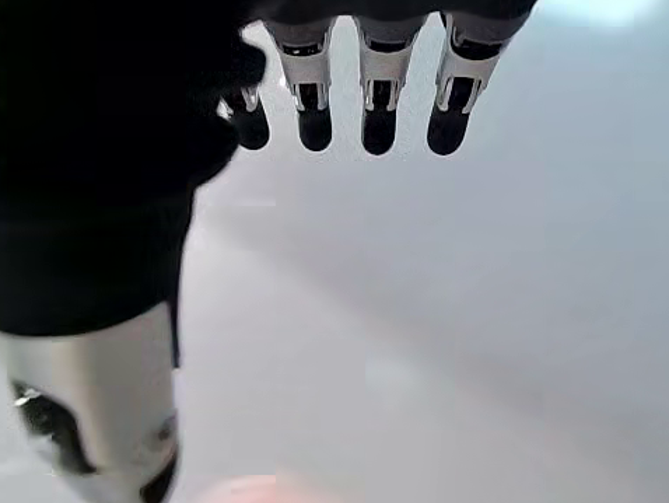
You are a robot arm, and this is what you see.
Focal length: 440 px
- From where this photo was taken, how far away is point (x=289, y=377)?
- The camera is 0.546 m from point (x=289, y=377).
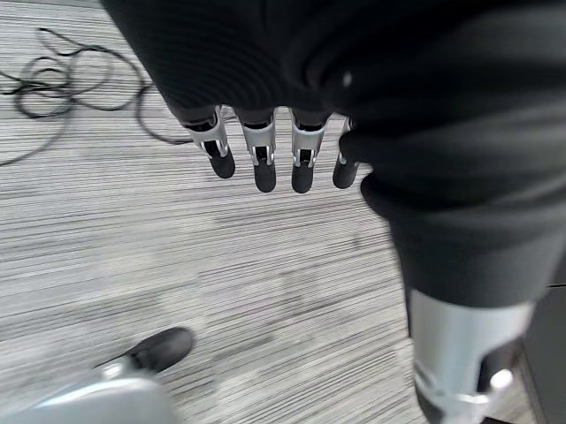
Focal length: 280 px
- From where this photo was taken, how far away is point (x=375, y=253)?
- The camera is 0.738 m from point (x=375, y=253).
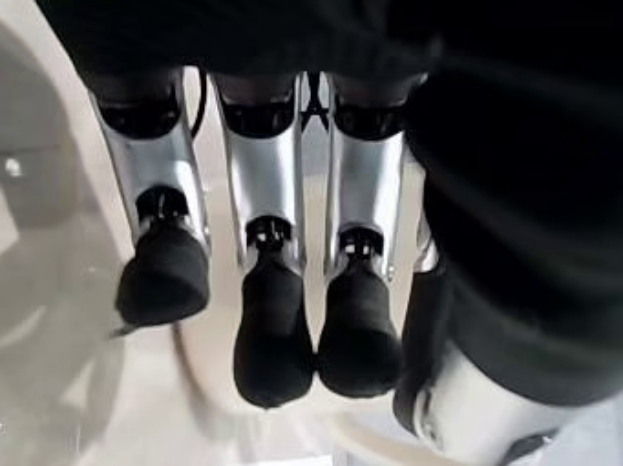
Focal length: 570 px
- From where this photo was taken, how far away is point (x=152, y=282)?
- The camera is 0.119 m from point (x=152, y=282).
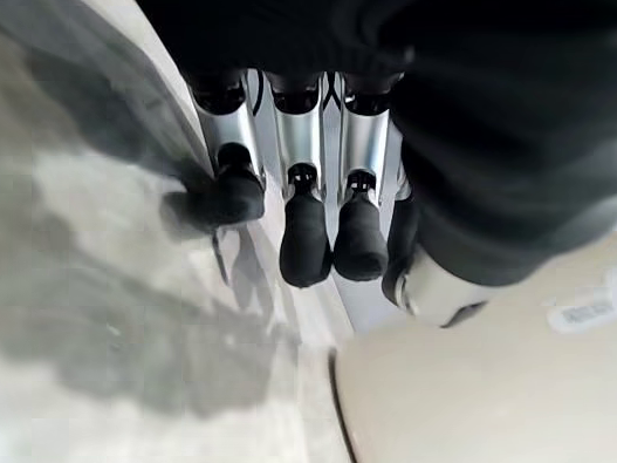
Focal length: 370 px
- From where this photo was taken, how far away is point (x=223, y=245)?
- The camera is 0.141 m from point (x=223, y=245).
